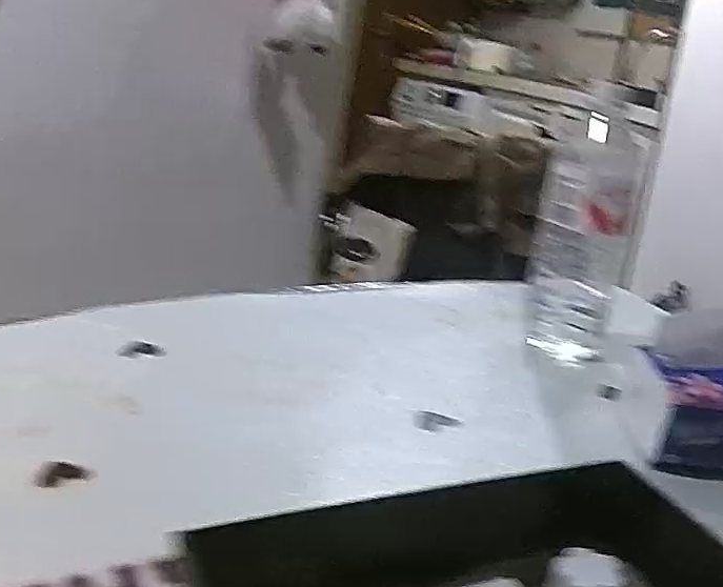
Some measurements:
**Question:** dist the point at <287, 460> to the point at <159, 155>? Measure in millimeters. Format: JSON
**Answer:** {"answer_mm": 843}

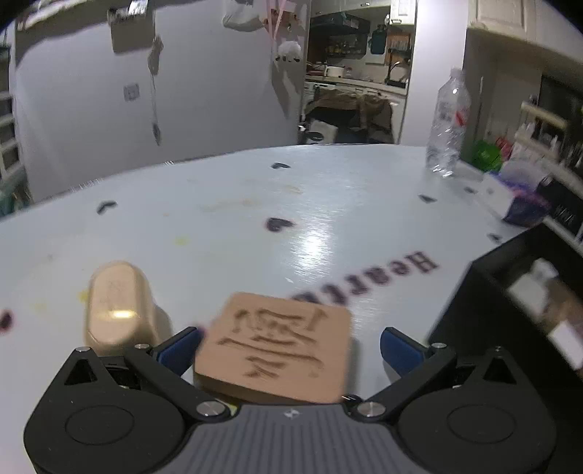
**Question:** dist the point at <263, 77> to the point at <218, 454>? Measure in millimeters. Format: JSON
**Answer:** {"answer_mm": 1089}

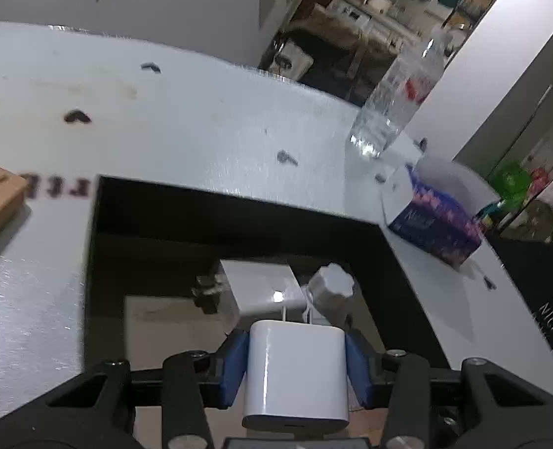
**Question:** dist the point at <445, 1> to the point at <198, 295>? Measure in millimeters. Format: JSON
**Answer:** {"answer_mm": 2971}

